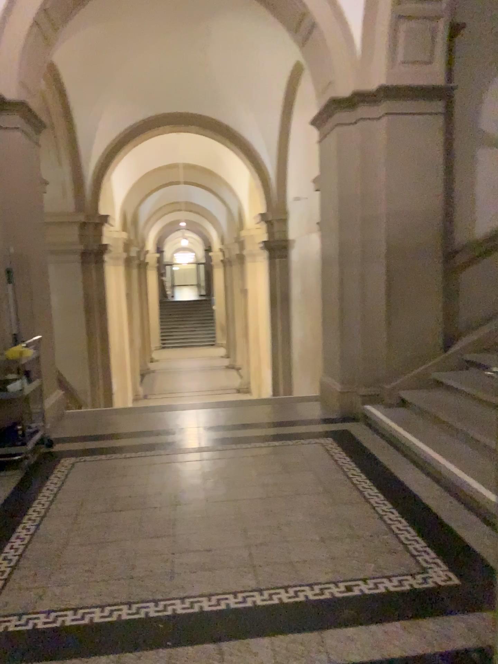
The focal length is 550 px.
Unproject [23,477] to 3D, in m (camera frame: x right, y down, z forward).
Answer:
(-1.66, 1.08, 4.00)

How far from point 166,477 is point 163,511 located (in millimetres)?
564

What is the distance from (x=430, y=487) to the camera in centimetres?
361

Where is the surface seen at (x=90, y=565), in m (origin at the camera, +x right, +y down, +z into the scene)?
(-0.81, 1.19, 2.77)

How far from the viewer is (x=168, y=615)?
7.70 ft

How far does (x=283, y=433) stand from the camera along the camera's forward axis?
4902 mm

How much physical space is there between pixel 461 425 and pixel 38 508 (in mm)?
3037

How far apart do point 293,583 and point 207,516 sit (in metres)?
0.87

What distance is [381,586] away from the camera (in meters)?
2.50

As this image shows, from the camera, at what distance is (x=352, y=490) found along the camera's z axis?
360cm

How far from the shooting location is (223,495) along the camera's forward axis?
358 centimetres

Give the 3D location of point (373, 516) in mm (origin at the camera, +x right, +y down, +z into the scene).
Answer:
(725, 1094, 3213)

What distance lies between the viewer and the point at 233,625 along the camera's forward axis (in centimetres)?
226

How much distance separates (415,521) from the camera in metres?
3.13

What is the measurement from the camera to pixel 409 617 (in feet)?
7.52
